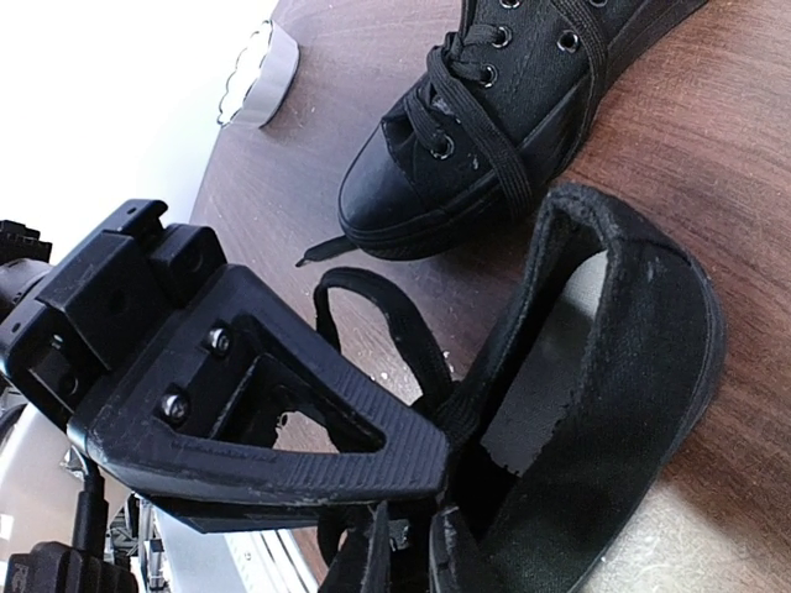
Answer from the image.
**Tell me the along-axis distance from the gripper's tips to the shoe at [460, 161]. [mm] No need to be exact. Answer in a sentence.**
Only counting the approach direction, the shoe at [460, 161] is forward of the fingertip plane by 96 millimeters.

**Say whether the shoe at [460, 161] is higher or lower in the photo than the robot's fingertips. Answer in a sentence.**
In the photo, the shoe at [460, 161] appears higher than the robot's fingertips.

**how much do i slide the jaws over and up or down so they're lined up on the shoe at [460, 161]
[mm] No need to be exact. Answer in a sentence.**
To point right at the shoe at [460, 161], I need to shift 20 millimeters to the right and 72 millimeters up.

